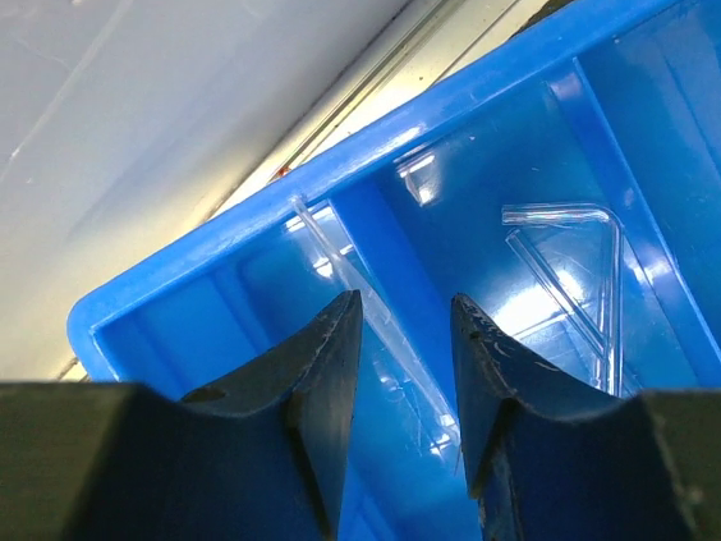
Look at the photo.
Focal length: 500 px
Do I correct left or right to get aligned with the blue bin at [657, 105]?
right
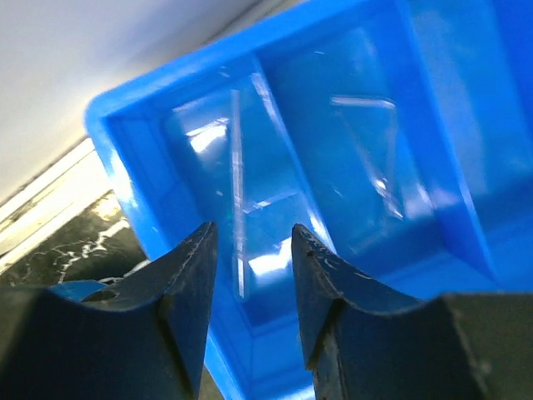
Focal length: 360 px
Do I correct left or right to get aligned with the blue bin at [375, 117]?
right
